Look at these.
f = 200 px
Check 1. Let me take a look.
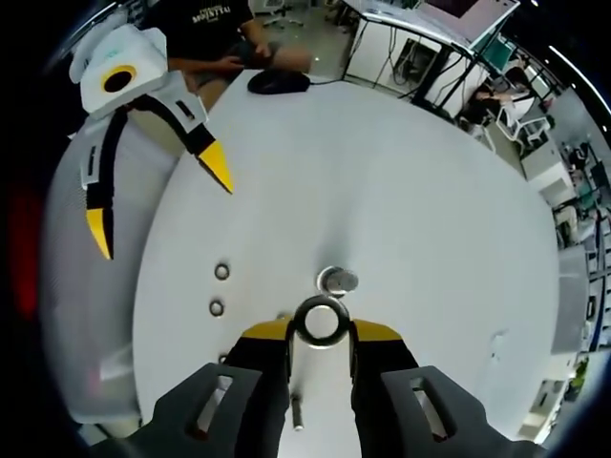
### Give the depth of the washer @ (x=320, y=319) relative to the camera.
20.5 centimeters

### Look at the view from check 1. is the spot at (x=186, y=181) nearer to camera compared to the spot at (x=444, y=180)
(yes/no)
yes

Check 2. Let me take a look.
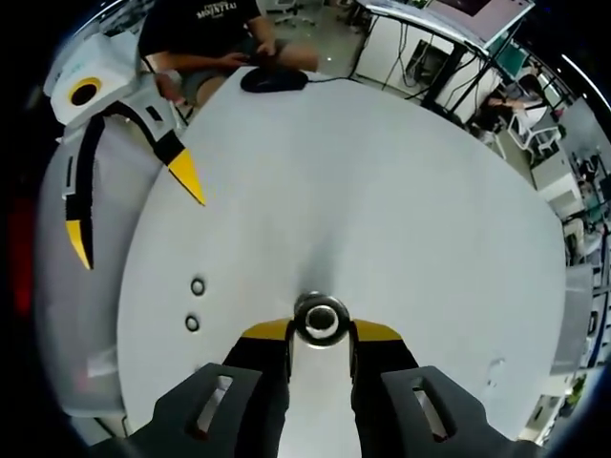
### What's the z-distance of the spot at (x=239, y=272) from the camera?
19.3 centimeters

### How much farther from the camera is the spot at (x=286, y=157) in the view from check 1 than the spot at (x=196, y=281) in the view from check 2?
6.9 centimeters

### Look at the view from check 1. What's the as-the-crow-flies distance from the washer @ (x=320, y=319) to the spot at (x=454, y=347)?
21.3 centimeters

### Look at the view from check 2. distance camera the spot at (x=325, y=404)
16.1 centimeters

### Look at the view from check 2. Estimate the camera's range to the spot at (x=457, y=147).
27.7 centimeters

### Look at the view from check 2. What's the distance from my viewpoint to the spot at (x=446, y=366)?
18.0 centimeters

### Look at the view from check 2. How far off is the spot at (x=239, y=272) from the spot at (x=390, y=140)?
26.2 centimeters

